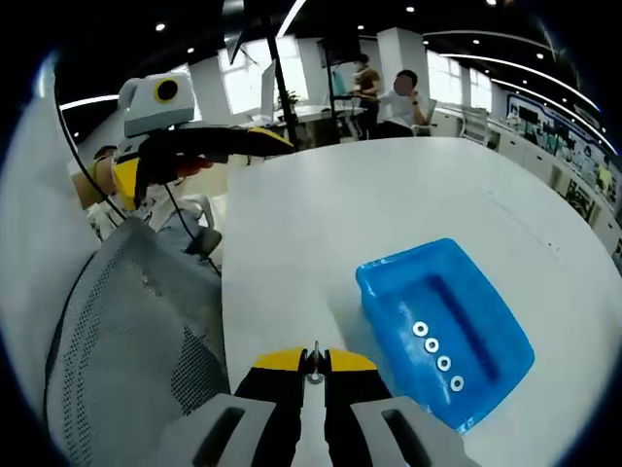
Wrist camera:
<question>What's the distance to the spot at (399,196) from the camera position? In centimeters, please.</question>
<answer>Roughly 36.2 centimeters</answer>
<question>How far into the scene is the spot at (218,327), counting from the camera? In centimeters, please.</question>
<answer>Roughly 22.4 centimeters</answer>
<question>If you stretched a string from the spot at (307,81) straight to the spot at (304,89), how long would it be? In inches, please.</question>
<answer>Roughly 7.5 inches</answer>
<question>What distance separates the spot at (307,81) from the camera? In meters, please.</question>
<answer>Roughly 3.053 meters</answer>
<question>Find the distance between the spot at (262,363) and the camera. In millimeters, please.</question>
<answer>Roughly 81 millimeters</answer>
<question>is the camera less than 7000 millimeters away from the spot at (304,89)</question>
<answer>Yes</answer>
